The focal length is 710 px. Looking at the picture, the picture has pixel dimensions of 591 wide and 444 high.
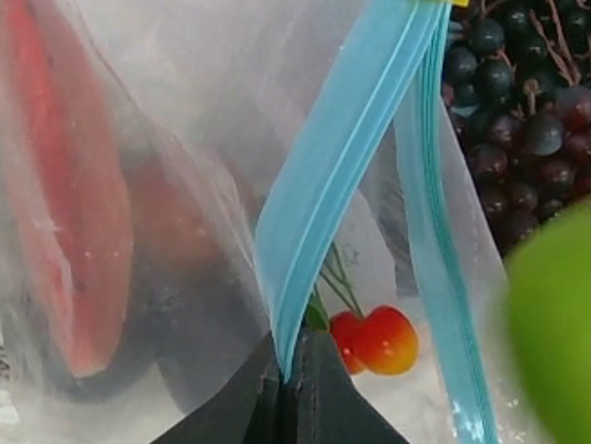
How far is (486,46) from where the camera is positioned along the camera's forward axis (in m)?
0.36

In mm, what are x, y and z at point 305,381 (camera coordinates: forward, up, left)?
(108, -25, -2)

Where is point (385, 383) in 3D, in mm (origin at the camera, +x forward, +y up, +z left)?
(397, -91, -51)

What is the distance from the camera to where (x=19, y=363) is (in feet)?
1.06

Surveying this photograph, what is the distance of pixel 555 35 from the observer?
385 millimetres

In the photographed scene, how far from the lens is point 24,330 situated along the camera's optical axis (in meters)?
0.32

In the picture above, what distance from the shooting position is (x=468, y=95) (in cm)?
36.4

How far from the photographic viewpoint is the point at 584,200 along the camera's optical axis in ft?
1.18

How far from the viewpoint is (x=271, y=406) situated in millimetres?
100

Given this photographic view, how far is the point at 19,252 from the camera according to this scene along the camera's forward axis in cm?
30.7

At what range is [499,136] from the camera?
34.8 cm
